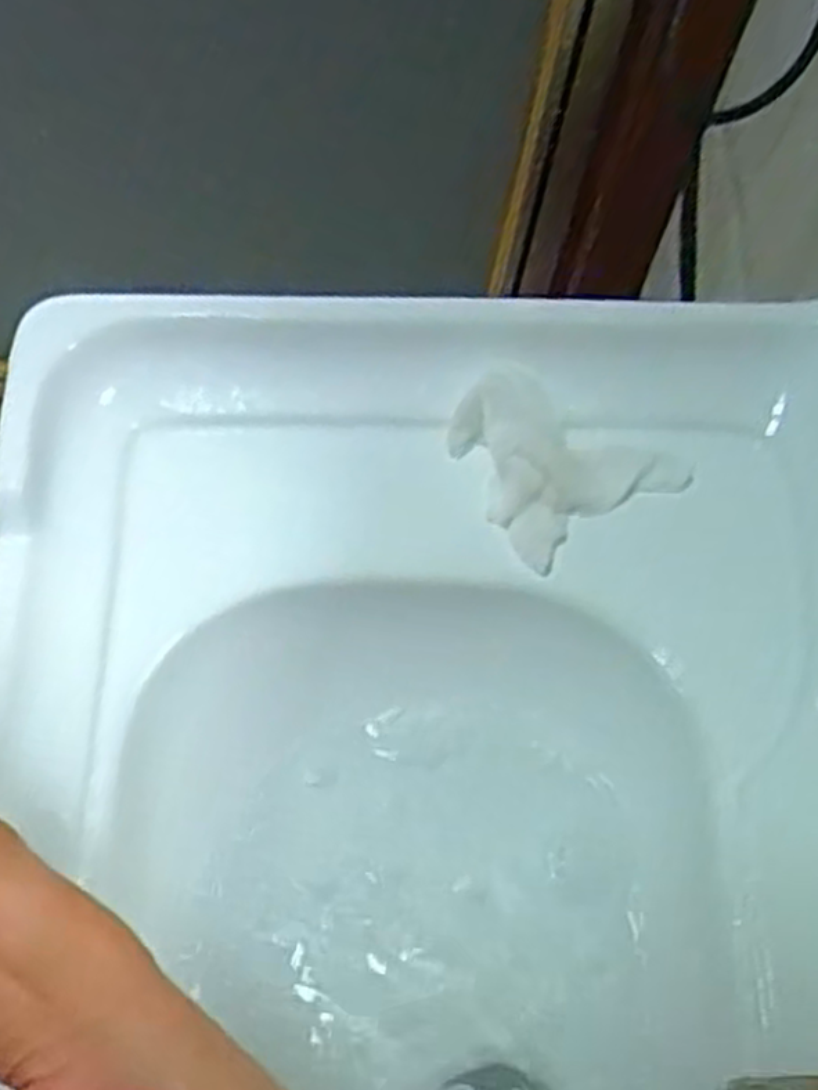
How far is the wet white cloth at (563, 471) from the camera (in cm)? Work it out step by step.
Edges: (508, 368), (600, 515)
Real span ~ 9.1 cm
Span in the image = sqrt((600 - 508)**2 + (515 - 368)**2) = 173 px
Focal length ~ 1100 px
Distance from the camera = focal length * real span / span in the image = 1100 * 9.1 / 173 = 57.9 cm
